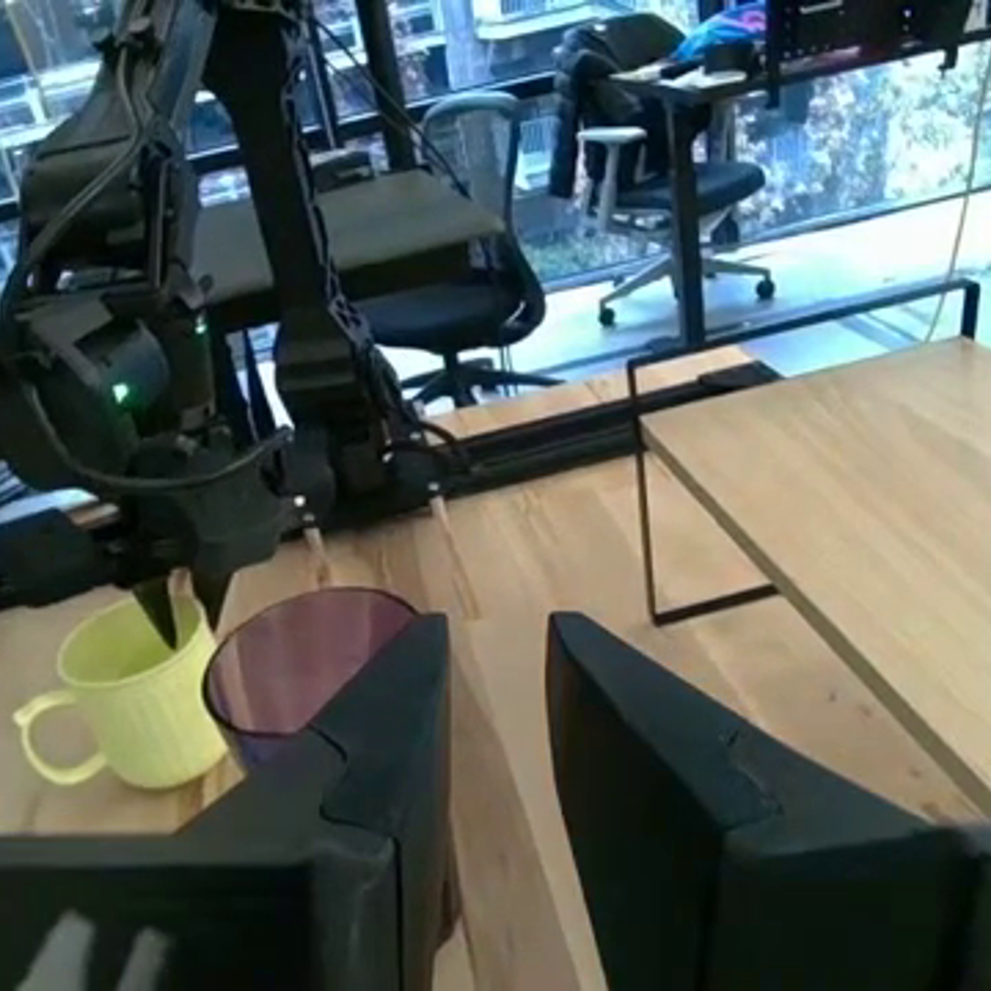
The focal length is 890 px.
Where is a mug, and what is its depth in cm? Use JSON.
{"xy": [136, 700], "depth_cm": 47.7}
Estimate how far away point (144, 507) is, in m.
0.447
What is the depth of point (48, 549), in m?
0.436
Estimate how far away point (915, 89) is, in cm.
341.8
